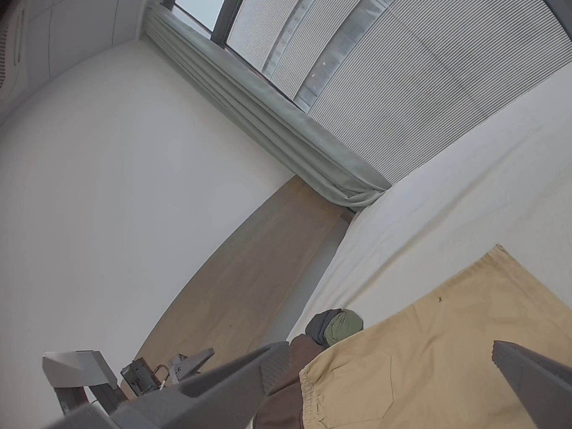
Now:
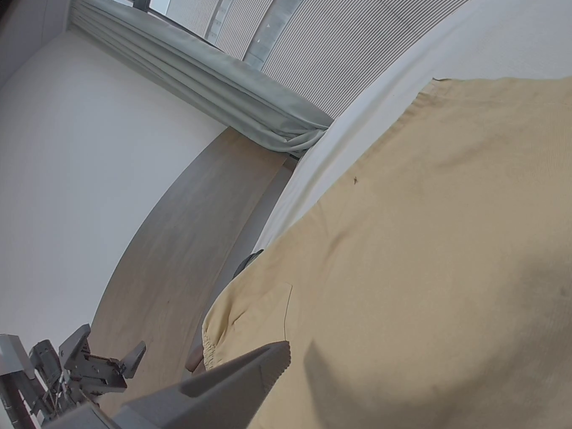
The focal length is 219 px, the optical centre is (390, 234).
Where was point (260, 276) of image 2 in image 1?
[364, 345]
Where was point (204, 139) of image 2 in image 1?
[273, 184]
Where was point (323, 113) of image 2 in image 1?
[380, 176]
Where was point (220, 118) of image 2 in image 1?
[290, 167]
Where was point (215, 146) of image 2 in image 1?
[284, 192]
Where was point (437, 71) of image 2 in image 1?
[497, 221]
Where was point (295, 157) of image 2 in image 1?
[352, 210]
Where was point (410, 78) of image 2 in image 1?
[474, 206]
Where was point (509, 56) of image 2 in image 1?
[544, 251]
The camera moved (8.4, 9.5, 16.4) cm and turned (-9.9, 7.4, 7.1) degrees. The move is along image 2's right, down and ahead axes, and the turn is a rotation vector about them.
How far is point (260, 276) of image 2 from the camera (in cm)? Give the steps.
In image 1: (364, 345)
Lens distortion: too large to triangulate
Depth ~ 24.7 cm
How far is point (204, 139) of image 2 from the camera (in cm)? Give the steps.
In image 1: (273, 184)
Lens distortion: too large to triangulate
Depth ~ 87.3 cm
